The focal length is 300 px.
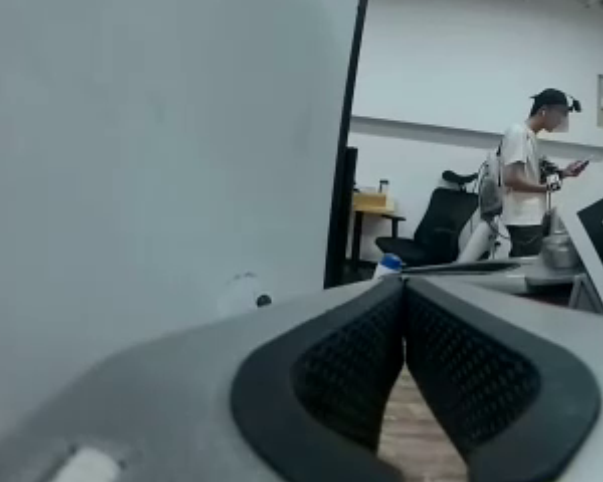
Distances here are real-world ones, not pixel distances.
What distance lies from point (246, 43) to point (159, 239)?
0.23 metres

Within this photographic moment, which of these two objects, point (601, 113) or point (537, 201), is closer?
point (537, 201)

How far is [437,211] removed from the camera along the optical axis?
2.49 m

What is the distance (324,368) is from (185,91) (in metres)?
0.30

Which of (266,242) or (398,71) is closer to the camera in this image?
(266,242)

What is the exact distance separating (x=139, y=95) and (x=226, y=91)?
0.10 metres

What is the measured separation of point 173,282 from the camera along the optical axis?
35.1 centimetres

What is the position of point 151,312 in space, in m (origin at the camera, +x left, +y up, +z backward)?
(0.158, -0.080, -0.341)

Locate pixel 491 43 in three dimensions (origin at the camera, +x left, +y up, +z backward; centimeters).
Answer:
(-169.8, 175.8, -198.3)

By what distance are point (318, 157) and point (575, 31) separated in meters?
3.31

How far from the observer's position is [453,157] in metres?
2.46

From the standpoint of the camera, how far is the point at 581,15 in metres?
1.52

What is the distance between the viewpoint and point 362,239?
2817 mm

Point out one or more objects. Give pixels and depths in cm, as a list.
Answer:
- person (523,177): 137.1 cm

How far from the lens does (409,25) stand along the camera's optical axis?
2.20 m

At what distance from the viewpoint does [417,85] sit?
93.04 inches

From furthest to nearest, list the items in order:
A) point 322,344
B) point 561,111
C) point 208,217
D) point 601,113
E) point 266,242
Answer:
point 601,113 > point 561,111 > point 266,242 > point 208,217 > point 322,344

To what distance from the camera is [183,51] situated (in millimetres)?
268
